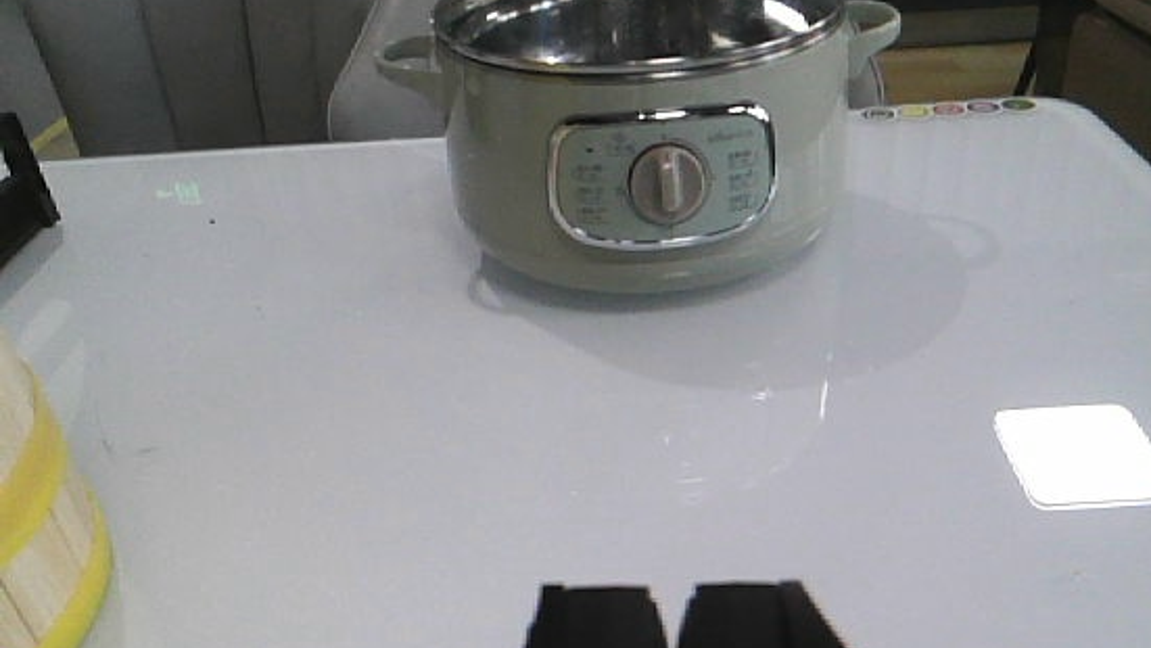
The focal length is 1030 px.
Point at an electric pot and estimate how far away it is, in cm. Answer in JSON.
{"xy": [650, 124], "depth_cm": 51.7}
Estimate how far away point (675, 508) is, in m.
0.451
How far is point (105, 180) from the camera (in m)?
0.779
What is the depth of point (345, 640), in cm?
40.2
